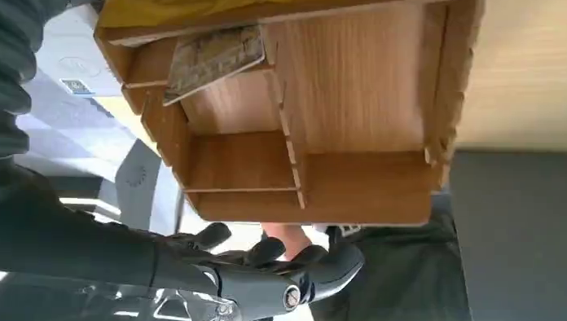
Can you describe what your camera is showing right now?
I see a wooden organiser with several compartments, one holding a flat patterned item, with a dark robotic hand below it and a person in dark clothing behind.

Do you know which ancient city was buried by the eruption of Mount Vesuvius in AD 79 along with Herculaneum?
Pompeii

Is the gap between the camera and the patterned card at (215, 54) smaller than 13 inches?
Yes

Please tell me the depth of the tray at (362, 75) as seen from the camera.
About 10.1 inches

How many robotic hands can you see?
I can see one robotic hand.

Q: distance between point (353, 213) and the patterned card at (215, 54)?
About 6.3 inches

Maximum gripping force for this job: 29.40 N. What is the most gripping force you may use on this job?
29.40 N

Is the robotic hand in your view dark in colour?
Yes, the robotic hand is dark.

